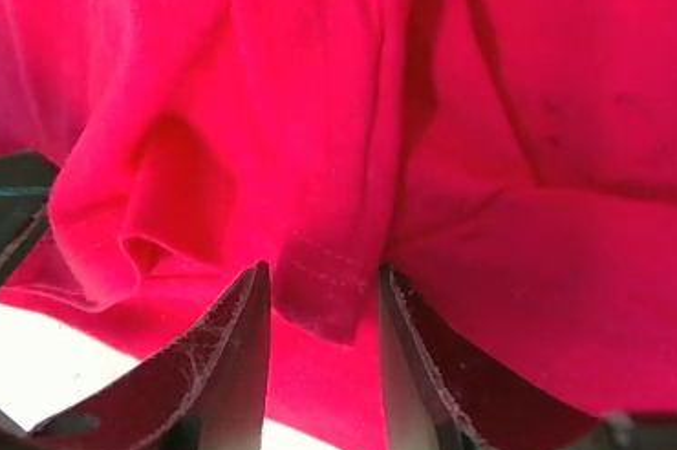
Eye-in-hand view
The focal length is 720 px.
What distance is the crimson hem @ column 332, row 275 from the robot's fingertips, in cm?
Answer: 0.7 centimetres
